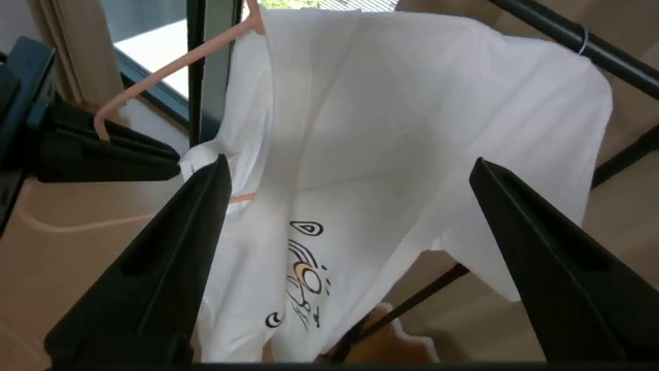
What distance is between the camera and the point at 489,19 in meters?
0.45

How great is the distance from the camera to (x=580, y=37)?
376mm

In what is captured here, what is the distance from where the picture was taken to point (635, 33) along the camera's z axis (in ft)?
1.24

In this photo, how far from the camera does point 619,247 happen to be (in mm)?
521

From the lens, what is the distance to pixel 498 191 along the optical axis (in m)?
0.12

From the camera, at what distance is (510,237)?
120mm
